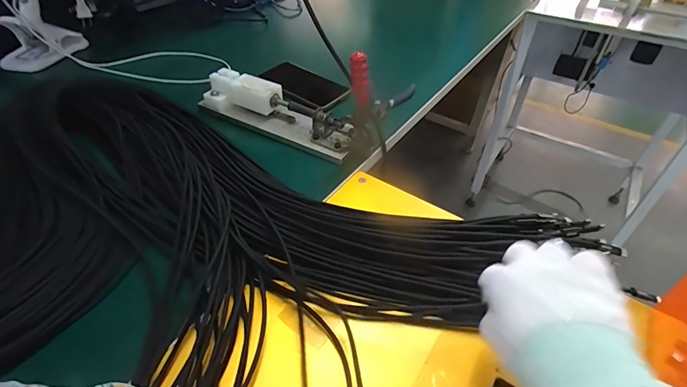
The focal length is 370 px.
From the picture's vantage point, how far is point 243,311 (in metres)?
0.330

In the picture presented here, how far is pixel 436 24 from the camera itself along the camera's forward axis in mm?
1459

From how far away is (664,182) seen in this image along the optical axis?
1061 mm

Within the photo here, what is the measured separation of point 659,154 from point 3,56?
1872 mm

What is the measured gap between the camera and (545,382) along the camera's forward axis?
0.193 metres

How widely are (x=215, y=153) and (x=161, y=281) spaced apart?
0.586ft

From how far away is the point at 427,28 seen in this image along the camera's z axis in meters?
1.471

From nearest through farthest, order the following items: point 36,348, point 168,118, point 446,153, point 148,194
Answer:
point 36,348
point 148,194
point 168,118
point 446,153

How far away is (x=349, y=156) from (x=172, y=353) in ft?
1.009

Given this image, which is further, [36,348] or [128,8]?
[128,8]

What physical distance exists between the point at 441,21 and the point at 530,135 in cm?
60.6

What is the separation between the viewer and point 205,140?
0.491 metres

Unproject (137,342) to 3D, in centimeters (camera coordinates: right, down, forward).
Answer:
(-17.6, 12.7, 31.9)

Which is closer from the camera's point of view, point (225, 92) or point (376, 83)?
point (225, 92)

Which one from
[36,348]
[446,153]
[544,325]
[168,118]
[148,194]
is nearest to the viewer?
[544,325]

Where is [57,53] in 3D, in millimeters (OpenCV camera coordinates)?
(-542, -265, 706)

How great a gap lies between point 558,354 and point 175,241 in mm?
339

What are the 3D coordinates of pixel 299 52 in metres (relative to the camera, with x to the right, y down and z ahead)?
(-0.125, -0.405, 1.070)

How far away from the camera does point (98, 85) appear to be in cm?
54.9

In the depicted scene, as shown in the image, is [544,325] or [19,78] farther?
[19,78]

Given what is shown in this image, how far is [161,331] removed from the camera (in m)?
0.324

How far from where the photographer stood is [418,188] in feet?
6.235

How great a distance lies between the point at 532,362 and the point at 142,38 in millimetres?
979
